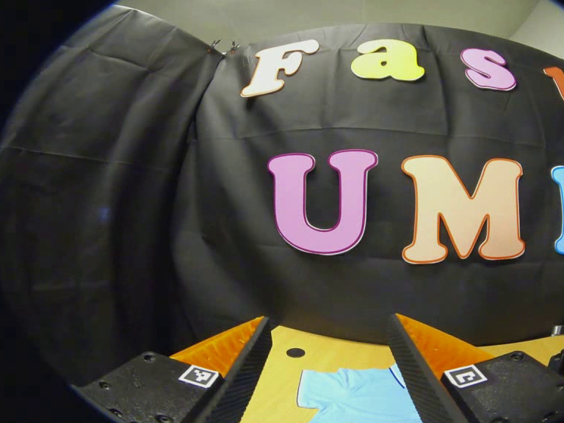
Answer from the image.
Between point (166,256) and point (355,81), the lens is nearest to point (355,81).
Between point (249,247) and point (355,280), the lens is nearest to point (355,280).
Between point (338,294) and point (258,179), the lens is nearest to point (338,294).
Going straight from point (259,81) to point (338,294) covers 84.5 cm.
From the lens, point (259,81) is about 74.2 cm away.
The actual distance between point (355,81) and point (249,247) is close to 66.4 cm.
